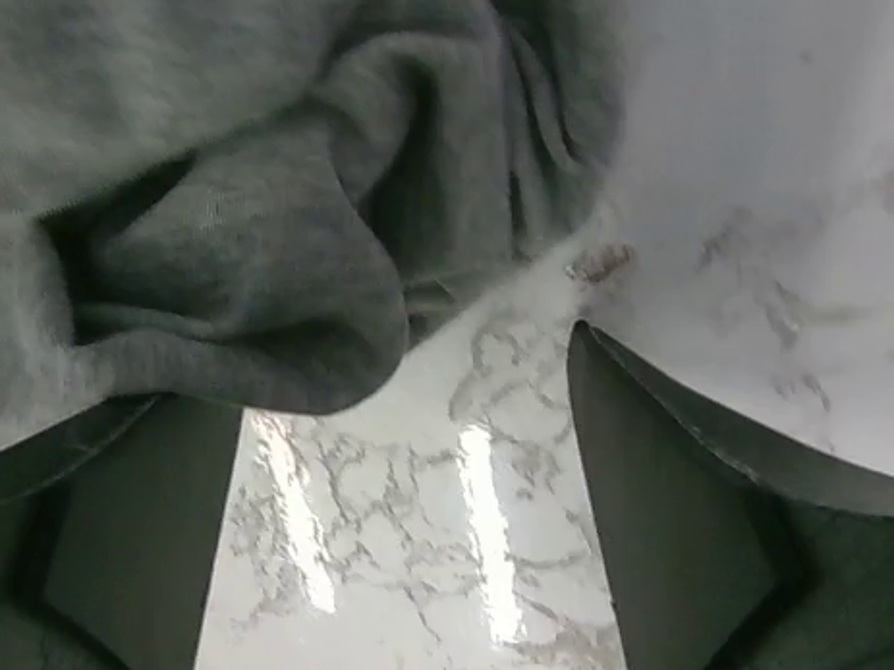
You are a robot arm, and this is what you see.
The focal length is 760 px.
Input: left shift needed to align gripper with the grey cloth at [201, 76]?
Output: Yes.
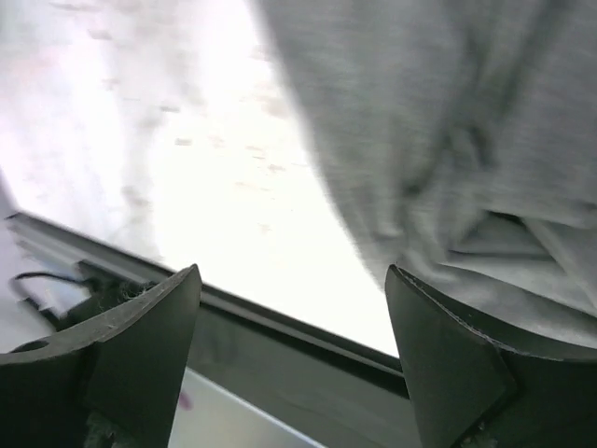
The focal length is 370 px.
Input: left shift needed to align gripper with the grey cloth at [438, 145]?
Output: No.
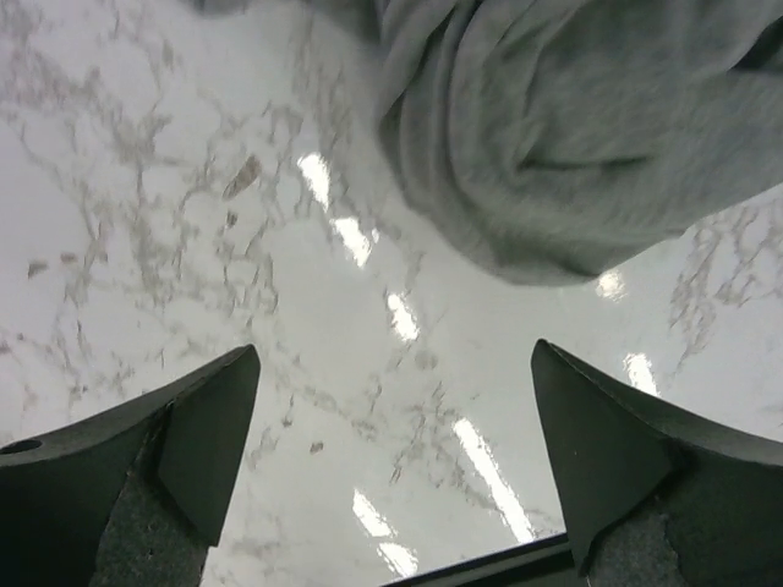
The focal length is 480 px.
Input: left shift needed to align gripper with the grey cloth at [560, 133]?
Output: No.
